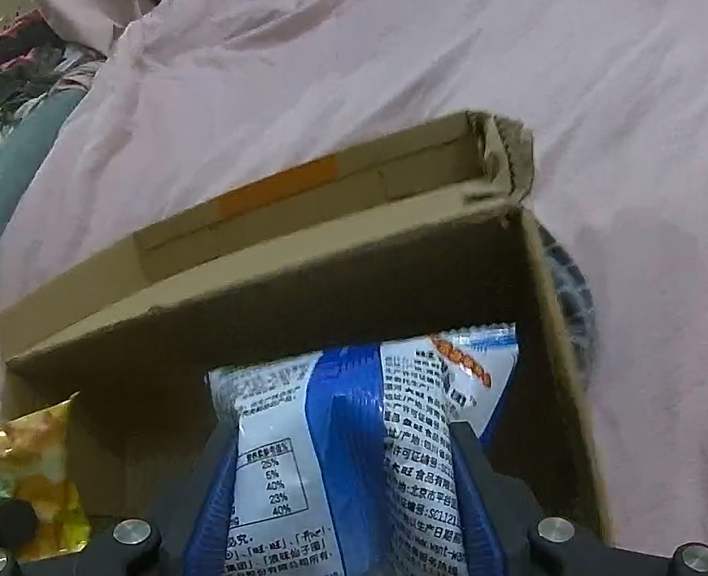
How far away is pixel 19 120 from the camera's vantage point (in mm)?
710

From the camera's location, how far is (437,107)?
1.617 ft

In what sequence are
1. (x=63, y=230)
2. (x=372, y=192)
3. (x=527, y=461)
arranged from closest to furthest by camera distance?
1. (x=527, y=461)
2. (x=372, y=192)
3. (x=63, y=230)

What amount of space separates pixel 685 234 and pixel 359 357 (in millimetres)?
267

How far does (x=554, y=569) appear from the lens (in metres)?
0.065

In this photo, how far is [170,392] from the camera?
0.954 feet

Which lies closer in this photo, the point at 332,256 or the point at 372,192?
the point at 332,256

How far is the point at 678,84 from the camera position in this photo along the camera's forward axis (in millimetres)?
358

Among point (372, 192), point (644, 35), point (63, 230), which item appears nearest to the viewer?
point (372, 192)

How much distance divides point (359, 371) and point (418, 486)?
0.101 ft

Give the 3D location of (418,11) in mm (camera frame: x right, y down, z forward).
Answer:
(102, -426, 687)

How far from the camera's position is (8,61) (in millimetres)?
761

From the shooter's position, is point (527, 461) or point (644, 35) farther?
point (644, 35)

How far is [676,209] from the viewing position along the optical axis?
0.286m

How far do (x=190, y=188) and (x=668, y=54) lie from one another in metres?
0.536

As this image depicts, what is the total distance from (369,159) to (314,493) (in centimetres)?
27.5

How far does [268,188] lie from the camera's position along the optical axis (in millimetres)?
359

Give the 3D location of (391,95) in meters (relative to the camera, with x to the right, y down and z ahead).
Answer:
(0.042, -0.212, 0.524)

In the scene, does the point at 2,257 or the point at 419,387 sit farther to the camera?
the point at 2,257

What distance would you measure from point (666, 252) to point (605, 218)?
54mm

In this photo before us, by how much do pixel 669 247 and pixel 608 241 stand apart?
0.140ft

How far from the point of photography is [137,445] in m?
0.299

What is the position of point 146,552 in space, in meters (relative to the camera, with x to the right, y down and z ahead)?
(-0.033, 0.042, 0.067)
